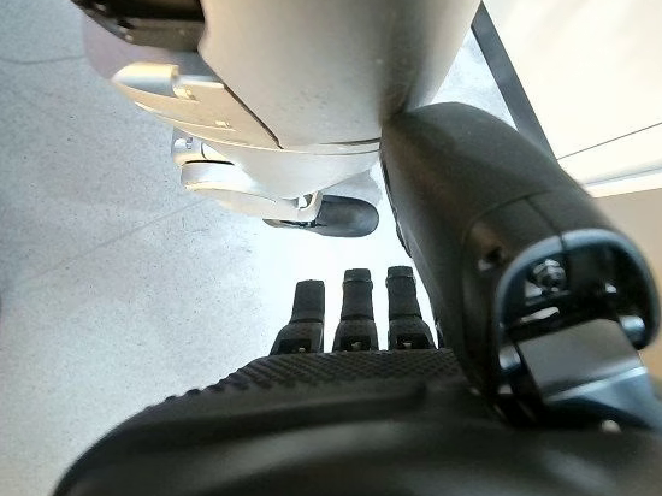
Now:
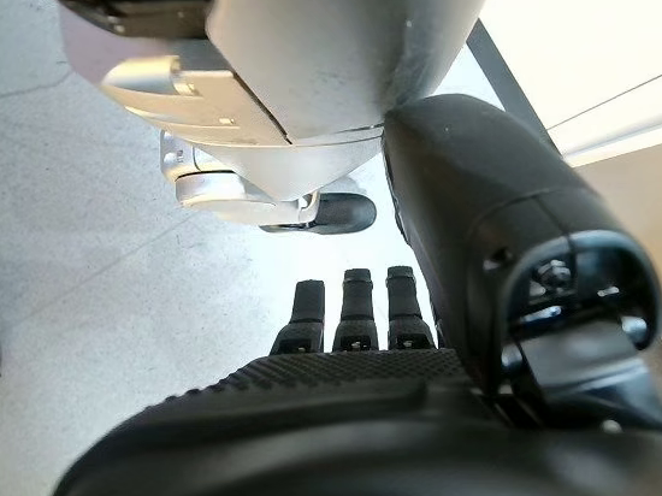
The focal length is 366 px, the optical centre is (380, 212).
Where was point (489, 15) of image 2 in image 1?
[512, 40]
